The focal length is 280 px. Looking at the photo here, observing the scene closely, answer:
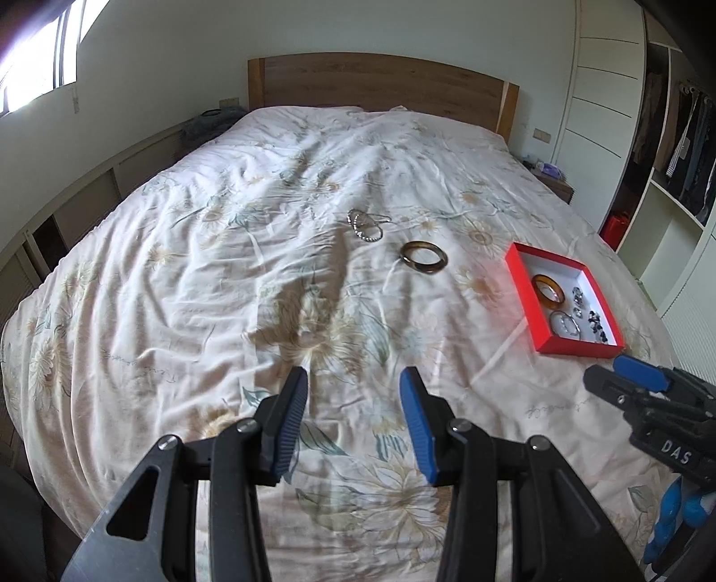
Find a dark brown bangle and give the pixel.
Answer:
(423, 263)

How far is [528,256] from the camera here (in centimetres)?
43.2

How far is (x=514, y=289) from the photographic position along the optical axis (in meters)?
0.404

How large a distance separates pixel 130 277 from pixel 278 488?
404 mm

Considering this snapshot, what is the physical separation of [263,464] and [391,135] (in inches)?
49.75

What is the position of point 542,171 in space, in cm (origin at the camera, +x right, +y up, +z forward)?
(135.9, 94.3, 148.2)

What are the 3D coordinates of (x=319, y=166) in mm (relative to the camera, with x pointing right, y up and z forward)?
(-101, 389, 719)

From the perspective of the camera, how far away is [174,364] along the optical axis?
0.264 metres

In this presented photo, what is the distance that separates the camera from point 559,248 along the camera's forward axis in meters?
0.496

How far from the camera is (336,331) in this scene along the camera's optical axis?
1.079 ft

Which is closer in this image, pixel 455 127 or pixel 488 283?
pixel 488 283

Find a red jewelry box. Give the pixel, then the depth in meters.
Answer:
(521, 280), 0.378 meters

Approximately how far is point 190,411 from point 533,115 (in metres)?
2.428

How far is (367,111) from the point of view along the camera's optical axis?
5.039 feet

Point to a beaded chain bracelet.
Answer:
(366, 227)

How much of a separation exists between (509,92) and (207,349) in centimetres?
216.6

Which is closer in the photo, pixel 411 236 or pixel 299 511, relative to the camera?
pixel 299 511

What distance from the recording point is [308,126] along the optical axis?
1.145 metres

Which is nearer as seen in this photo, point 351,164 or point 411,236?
point 411,236

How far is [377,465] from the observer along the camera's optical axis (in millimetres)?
206
